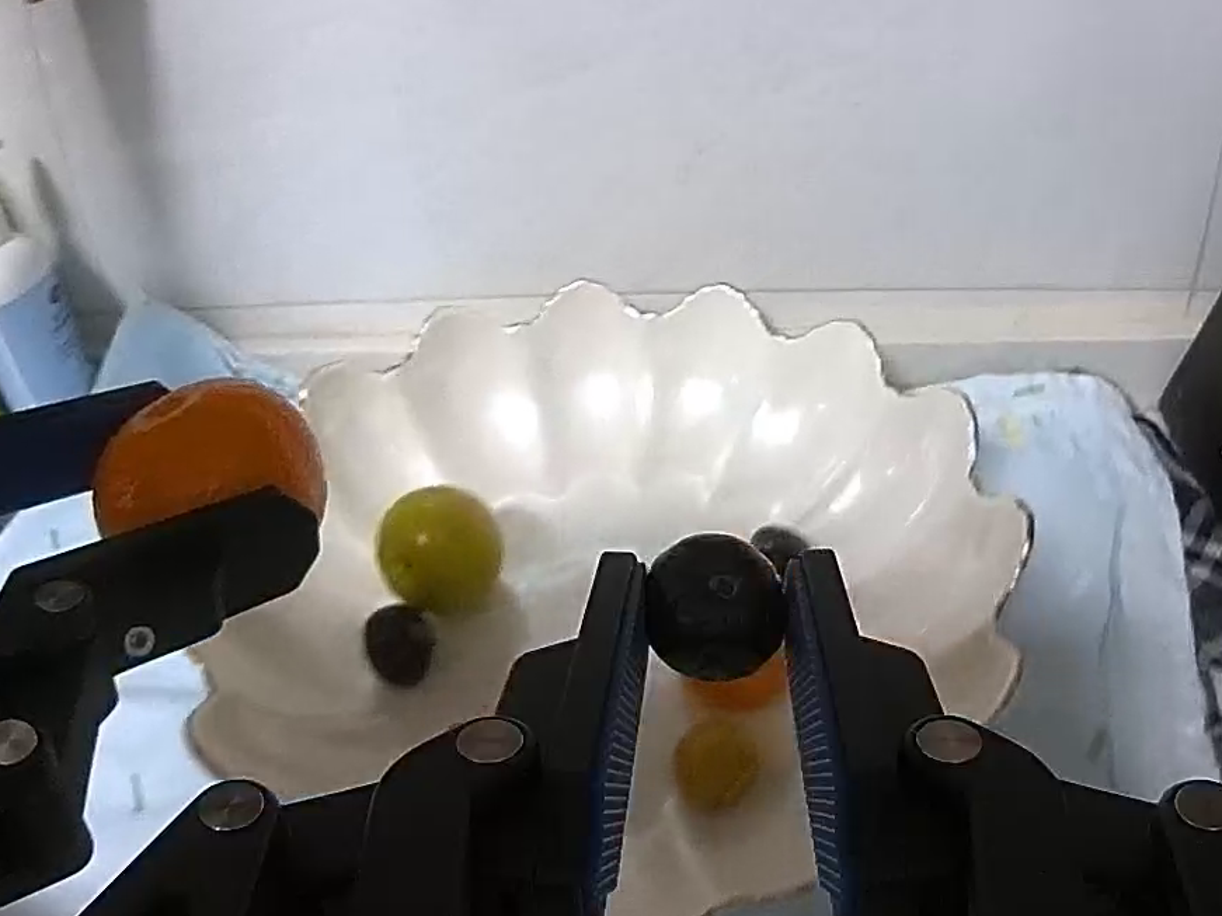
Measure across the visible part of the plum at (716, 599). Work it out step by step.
Real size ≈ 2.1 cm
Edges: (716, 533), (716, 682)
Size in pixels = 682 - 533 = 149 px
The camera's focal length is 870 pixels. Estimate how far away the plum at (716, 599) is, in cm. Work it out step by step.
Distance = focal length · real size / size in pixels = 870 · 2.1 / 149 = 12.3 cm
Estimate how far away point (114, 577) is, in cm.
9.4
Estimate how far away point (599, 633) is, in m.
0.100
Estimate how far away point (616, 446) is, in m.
0.373
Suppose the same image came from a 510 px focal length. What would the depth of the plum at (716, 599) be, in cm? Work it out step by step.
Distance = focal length · real size / size in pixels = 510 · 2.1 / 149 = 7.2 cm
